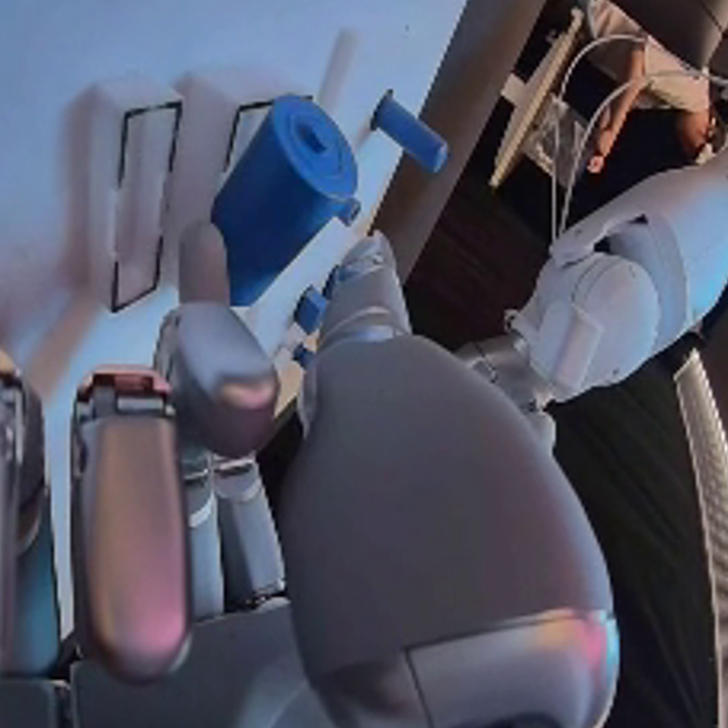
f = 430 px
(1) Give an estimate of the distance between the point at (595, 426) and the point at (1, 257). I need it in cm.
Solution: approximately 202.8cm
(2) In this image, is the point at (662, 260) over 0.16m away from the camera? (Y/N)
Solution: Y
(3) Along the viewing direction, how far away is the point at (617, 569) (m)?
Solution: approximately 1.376m
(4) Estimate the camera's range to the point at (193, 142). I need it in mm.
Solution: approximately 103mm
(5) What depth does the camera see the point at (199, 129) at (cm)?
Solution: approximately 10.2cm
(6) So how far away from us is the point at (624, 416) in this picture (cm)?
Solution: approximately 192.9cm
